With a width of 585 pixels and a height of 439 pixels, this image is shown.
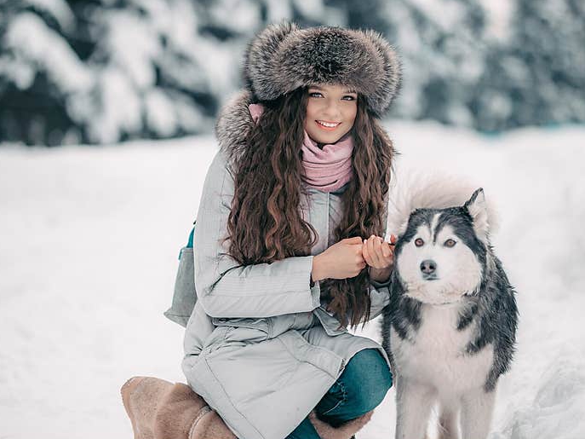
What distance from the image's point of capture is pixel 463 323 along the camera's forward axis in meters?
2.31

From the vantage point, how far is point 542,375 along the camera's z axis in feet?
9.48

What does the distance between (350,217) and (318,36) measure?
2.16ft

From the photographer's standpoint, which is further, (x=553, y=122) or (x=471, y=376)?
(x=553, y=122)

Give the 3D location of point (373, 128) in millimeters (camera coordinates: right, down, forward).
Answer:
(302, -340, 2530)

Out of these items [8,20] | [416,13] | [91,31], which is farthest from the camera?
[416,13]

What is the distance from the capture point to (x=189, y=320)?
2541 mm

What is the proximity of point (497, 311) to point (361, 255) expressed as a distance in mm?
541

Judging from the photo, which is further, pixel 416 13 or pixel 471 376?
pixel 416 13

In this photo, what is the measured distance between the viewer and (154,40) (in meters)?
14.0

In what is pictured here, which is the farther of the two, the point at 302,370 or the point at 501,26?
the point at 501,26

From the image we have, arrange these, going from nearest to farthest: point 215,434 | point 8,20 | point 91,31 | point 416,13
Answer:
1. point 215,434
2. point 8,20
3. point 91,31
4. point 416,13

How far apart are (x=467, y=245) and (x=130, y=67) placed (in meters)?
12.1

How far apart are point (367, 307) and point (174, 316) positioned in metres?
0.75

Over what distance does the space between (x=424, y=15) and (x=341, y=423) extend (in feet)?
55.3

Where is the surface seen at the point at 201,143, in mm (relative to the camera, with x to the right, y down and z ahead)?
(-1377, -1147, 10351)

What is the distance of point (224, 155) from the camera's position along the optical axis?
2.43m

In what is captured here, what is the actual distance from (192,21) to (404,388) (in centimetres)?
1302

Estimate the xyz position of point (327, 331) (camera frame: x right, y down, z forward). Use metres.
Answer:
(0.13, 0.40, 2.45)

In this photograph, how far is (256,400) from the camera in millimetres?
2229

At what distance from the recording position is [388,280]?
8.62 ft

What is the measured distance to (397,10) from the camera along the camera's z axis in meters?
17.0

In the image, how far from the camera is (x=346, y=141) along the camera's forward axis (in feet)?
8.01
